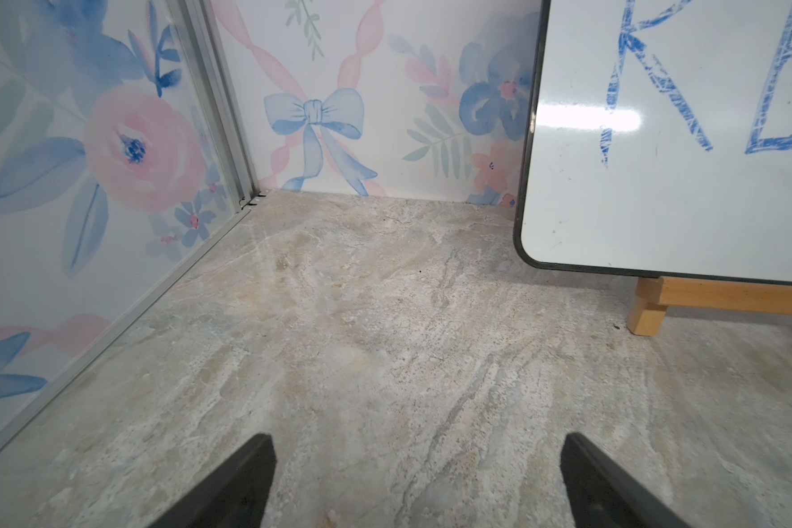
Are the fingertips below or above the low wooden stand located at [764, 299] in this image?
Below.
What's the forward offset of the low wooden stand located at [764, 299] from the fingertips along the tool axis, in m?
0.129m.
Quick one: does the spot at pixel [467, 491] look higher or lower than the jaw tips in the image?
Lower.
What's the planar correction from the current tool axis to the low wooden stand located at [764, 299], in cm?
25.7cm right; 3.0cm down.
